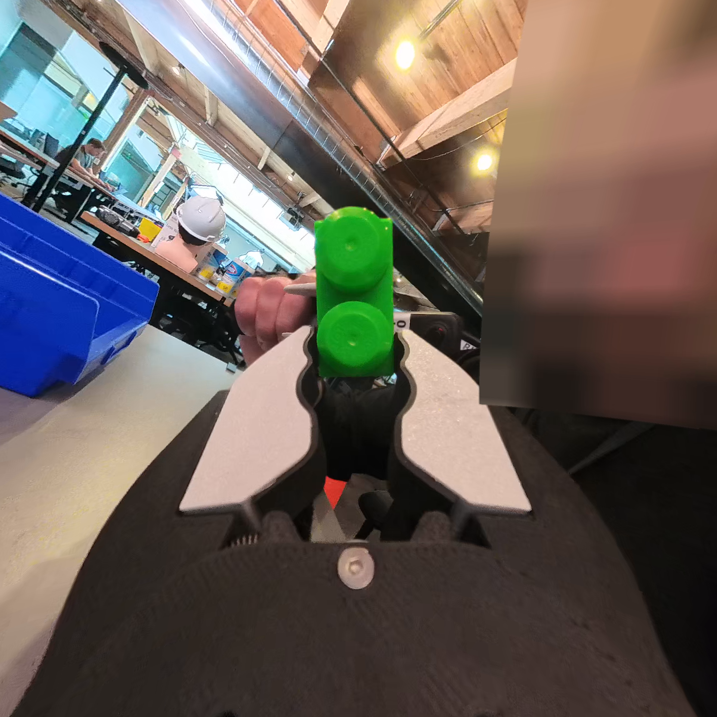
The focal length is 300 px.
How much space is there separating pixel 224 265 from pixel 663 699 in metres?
2.06

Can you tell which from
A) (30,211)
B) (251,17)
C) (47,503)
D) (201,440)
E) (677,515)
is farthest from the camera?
(251,17)

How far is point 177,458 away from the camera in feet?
0.23

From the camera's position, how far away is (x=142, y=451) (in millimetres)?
272

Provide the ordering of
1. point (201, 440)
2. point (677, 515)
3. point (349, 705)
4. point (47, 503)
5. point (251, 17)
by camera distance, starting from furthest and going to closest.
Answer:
1. point (251, 17)
2. point (677, 515)
3. point (47, 503)
4. point (201, 440)
5. point (349, 705)

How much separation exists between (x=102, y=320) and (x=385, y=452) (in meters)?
0.42

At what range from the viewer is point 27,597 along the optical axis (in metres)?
0.14

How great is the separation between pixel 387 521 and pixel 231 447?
1.167 ft

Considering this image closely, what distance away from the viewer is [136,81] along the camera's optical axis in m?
2.87

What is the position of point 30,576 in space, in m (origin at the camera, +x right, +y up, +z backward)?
(-0.165, -0.110, -0.151)

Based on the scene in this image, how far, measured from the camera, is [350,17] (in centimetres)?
274.4

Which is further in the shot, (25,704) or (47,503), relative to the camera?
(47,503)

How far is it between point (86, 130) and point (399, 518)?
4231 mm

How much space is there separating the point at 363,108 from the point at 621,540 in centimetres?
381.2

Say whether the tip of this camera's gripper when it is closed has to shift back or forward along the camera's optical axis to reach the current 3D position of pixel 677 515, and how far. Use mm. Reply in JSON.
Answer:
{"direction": "forward", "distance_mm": 70}

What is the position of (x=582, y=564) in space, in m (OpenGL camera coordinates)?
(0.039, -0.036, -0.053)

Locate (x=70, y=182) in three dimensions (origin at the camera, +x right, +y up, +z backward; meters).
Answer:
(-3.383, 2.063, -3.532)

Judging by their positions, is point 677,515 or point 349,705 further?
point 677,515

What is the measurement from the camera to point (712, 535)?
196 millimetres

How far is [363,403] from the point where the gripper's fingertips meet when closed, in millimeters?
330

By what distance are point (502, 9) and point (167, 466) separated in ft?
11.17

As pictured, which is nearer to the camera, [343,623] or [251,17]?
[343,623]

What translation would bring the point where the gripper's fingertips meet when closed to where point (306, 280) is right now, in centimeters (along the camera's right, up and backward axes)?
(-3.9, 4.9, -8.5)

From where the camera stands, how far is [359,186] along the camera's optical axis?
3735 mm

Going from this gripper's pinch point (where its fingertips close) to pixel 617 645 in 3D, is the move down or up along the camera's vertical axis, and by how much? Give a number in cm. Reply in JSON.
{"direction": "down", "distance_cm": 5.2}

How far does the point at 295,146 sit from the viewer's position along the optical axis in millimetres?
3778

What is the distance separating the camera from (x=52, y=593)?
15.1 cm
